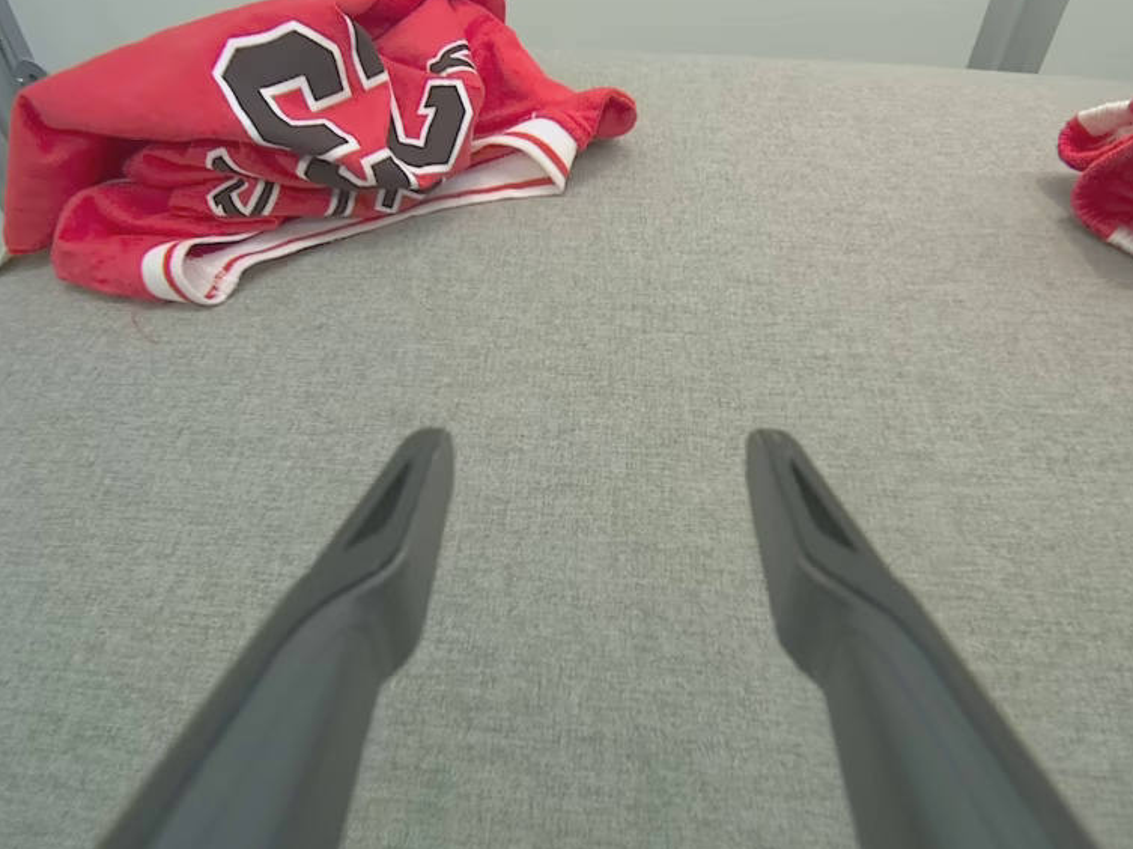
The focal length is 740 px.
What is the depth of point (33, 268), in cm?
29.6
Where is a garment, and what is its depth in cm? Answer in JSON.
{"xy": [339, 109], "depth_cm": 25.8}
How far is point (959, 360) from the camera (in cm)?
23.5
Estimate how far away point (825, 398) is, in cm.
22.5
